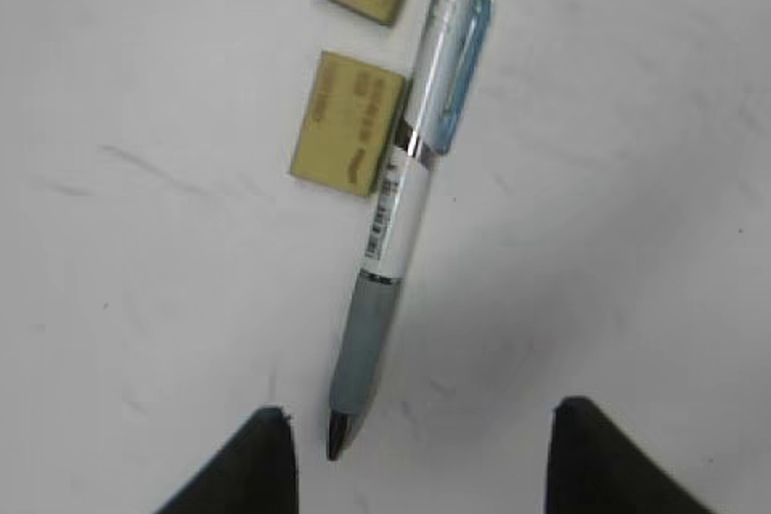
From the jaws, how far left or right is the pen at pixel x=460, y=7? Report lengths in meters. right: 0.010
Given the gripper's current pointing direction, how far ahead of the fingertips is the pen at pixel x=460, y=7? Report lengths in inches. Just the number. 4.0
